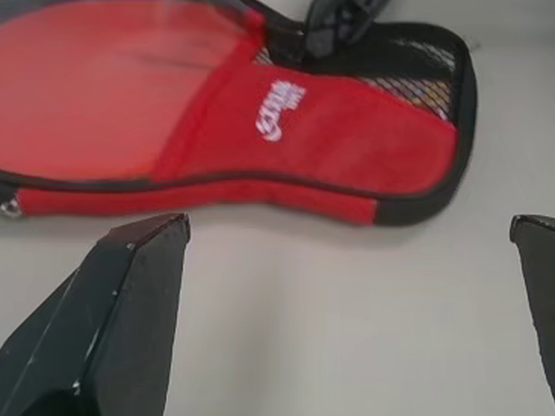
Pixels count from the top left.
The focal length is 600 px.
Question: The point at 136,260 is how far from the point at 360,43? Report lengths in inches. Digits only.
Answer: 9.6

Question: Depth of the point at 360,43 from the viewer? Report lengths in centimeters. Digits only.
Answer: 29.6

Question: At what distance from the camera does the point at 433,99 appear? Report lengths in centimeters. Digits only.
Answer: 26.9

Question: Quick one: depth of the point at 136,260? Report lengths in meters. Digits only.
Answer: 0.077

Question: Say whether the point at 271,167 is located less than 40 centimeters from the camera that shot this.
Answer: Yes

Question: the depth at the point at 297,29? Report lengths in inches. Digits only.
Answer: 11.8

